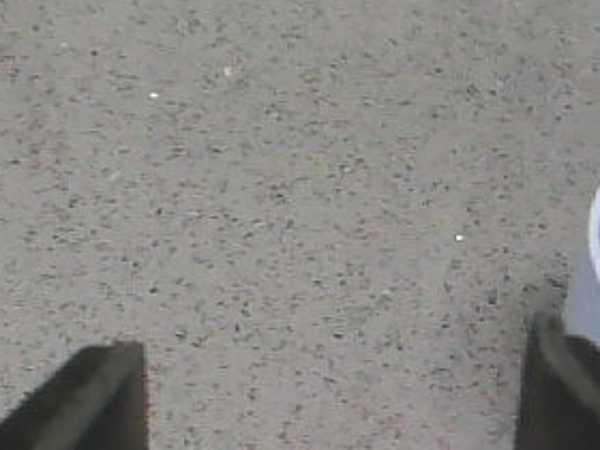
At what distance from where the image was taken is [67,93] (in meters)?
0.42

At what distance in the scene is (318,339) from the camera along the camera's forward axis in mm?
352

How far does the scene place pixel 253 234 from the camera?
0.38 metres

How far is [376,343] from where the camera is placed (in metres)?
0.35

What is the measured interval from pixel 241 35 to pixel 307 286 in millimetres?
131

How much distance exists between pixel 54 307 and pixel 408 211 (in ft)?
0.42

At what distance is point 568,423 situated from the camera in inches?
4.11

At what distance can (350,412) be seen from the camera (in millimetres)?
336

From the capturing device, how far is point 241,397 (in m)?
0.34

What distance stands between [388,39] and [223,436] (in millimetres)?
193

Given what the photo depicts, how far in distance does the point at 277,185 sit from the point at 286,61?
68 millimetres

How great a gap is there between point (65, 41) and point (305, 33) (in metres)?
0.10

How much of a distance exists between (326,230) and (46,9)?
0.547 feet

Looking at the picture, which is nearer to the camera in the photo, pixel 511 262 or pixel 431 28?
pixel 511 262

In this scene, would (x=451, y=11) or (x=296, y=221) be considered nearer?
(x=296, y=221)

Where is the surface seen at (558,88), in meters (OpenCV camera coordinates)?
(0.106, -0.056, 0.428)

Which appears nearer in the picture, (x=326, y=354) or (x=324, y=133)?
(x=326, y=354)

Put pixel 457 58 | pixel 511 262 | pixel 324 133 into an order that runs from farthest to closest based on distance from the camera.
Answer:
pixel 457 58
pixel 324 133
pixel 511 262

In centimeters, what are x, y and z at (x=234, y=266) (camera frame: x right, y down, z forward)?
(-2.3, 1.5, 36.9)

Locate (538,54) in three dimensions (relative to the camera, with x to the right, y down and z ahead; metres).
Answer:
(0.101, -0.072, 0.440)

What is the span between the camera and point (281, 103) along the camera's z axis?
16.50 inches

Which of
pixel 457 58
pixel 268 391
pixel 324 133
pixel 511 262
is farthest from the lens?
pixel 457 58

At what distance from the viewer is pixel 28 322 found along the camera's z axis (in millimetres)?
354
